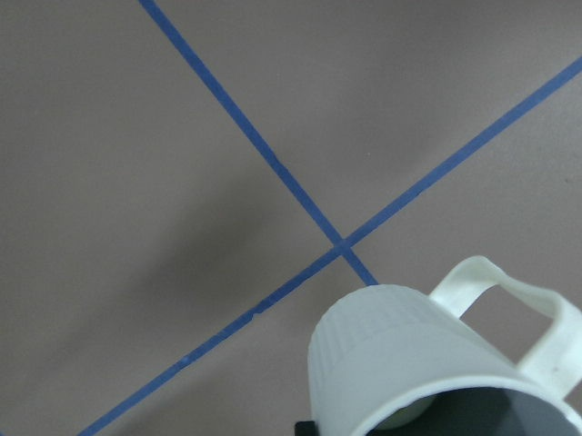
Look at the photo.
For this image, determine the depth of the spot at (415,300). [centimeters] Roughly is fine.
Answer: 23 centimetres
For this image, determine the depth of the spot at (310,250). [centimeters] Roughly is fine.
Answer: 38 centimetres
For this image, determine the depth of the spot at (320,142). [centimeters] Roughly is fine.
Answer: 36 centimetres
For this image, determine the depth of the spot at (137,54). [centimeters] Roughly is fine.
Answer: 35 centimetres
